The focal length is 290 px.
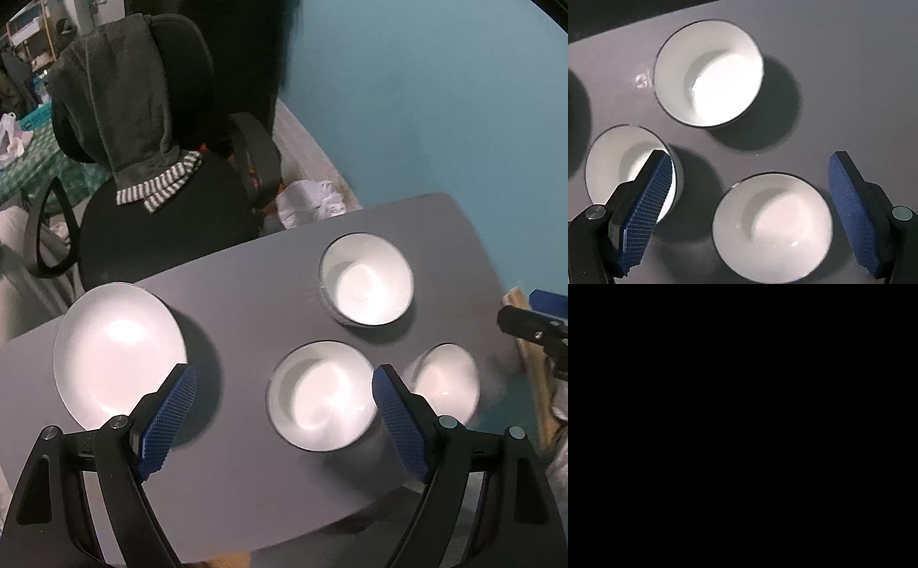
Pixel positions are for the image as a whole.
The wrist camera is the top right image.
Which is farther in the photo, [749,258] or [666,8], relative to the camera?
[666,8]

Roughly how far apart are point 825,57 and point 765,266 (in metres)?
0.231

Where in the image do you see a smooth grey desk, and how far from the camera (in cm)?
(878, 72), 29.1 cm

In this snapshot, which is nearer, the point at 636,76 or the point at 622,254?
the point at 622,254

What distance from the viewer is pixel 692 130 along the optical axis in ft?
1.049

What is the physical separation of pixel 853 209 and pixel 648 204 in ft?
0.227

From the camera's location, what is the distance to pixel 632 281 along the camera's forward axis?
321mm

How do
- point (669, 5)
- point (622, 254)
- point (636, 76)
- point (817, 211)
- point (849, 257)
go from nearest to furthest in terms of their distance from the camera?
point (622, 254) < point (817, 211) < point (849, 257) < point (636, 76) < point (669, 5)

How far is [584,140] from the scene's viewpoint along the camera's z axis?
0.342m

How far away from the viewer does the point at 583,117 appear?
0.344 meters

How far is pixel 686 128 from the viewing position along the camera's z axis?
32.1cm

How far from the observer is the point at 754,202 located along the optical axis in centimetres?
29.1

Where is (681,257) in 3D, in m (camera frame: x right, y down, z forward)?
(-0.072, 0.139, 0.313)

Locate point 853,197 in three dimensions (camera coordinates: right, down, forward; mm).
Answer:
(37, 20, 93)

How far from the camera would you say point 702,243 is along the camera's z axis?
12.23 inches

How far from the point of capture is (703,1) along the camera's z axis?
559mm

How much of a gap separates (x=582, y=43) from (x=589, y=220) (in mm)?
373

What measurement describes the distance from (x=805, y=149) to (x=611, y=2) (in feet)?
1.987
